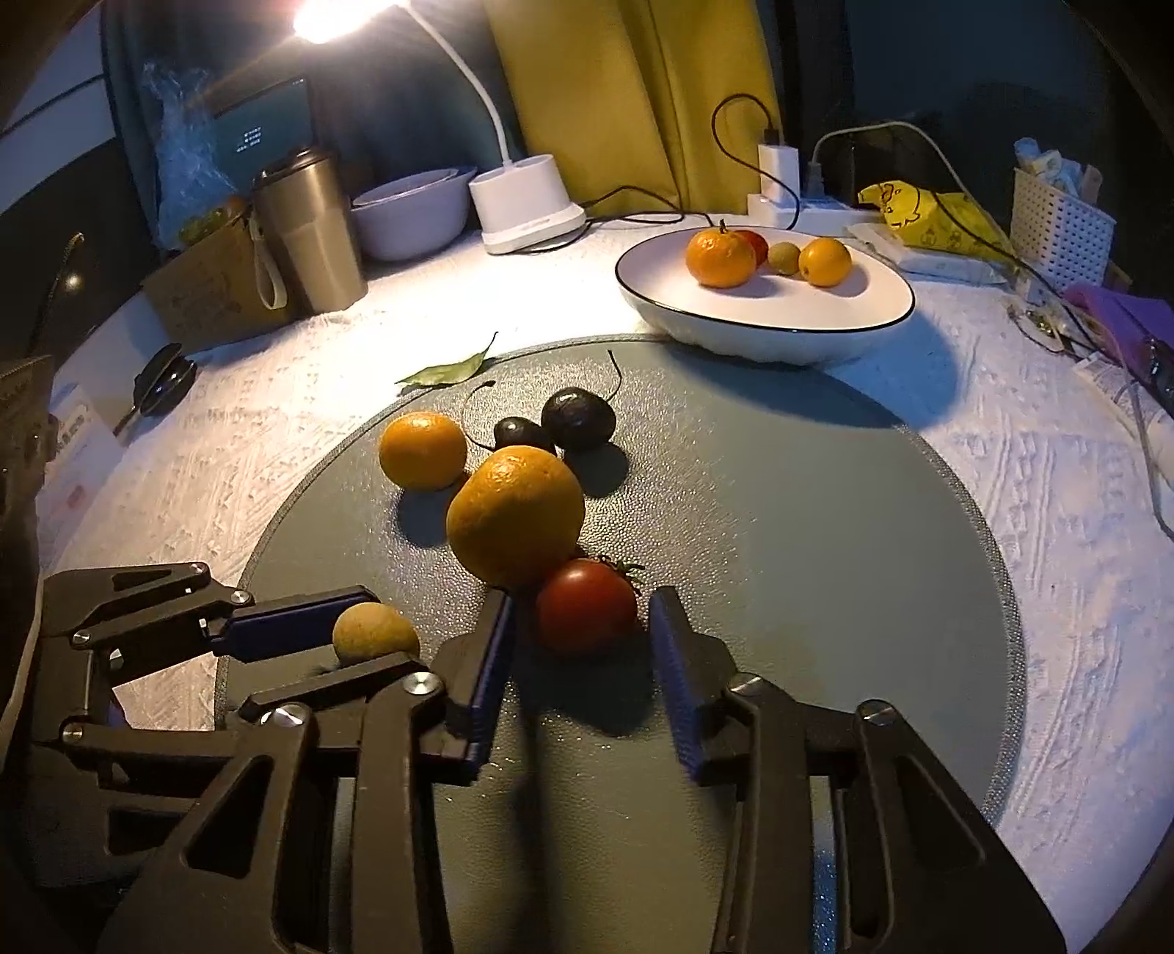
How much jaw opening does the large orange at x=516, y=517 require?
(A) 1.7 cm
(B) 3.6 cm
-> B
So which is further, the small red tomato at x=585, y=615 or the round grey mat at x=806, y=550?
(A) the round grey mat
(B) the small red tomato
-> A
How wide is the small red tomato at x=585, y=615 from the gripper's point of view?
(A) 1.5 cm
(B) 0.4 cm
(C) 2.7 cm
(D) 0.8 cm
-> C
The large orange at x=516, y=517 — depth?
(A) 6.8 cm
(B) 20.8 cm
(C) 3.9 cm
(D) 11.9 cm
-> D
